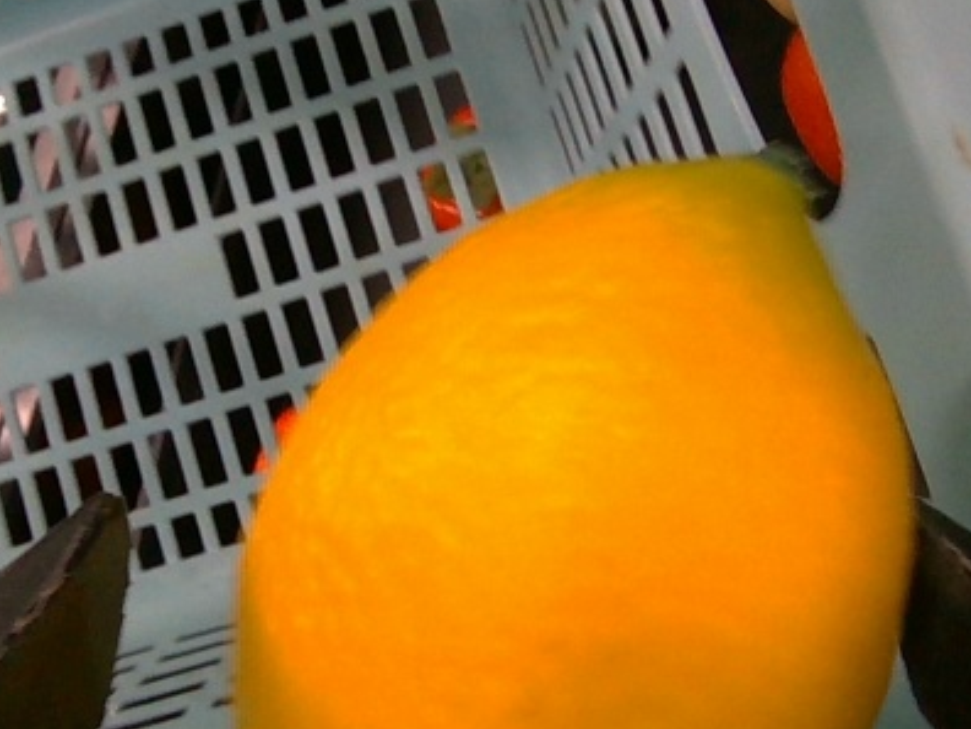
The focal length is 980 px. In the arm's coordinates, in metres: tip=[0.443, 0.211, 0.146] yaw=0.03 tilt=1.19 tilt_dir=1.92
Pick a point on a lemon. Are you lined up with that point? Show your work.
Lemon: pixel (577, 521)
Going straight down, the gripper lands at: (493, 532)
Error right in the picture ~ 0.019 m
Error up in the picture ~ -0.008 m
Picture right, in the arm's axes = (cos(yaw), sin(yaw)) = (cos(0.03), sin(0.03)) = (1.000, 0.030)
Picture up, in the arm's axes = (-sin(yaw), cos(yaw)) = (-0.030, 1.000)
Move = error right * picture right + error up * picture up = 0.019 * (1.000, 0.030) + (-0.008) * (-0.030, 1.000) = (0.019, -0.007) m
New position = tip + move = (0.443, 0.211) + (0.019, -0.007) = (0.462, 0.204) m
Distance to move = sqrt(0.019**2 + (-0.007)**2) = 0.02025 m
Lined up (within 0.02 m)? 0.02025 >= 0.02, so no
